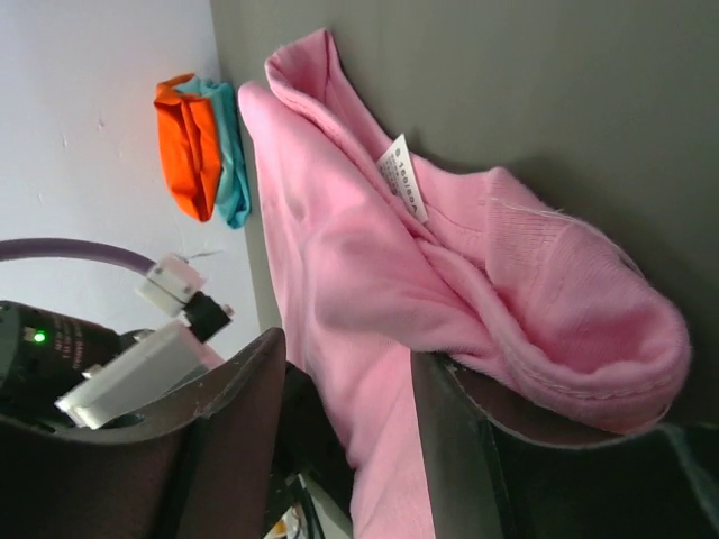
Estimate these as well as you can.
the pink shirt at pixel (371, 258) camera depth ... 146 millimetres
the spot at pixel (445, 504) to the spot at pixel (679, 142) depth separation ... 28 millimetres
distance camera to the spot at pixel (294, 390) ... 203 millimetres
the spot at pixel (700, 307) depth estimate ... 70 millimetres
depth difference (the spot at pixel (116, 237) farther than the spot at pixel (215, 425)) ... 701 millimetres
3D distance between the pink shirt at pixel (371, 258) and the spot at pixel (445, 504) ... 76 millimetres
